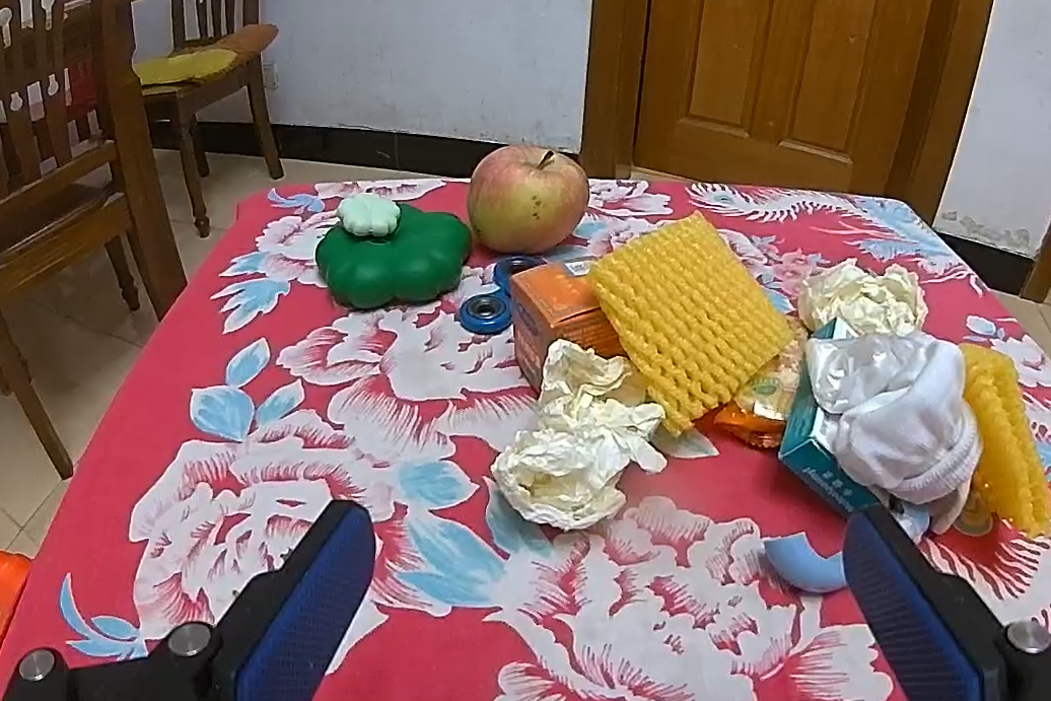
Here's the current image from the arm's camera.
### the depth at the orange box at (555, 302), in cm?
26.0 cm.

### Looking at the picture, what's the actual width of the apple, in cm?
7.1 cm.

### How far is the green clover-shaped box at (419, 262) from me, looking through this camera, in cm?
33.4 cm.

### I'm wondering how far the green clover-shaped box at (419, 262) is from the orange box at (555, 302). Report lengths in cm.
11.4 cm.

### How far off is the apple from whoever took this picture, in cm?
34.8 cm.

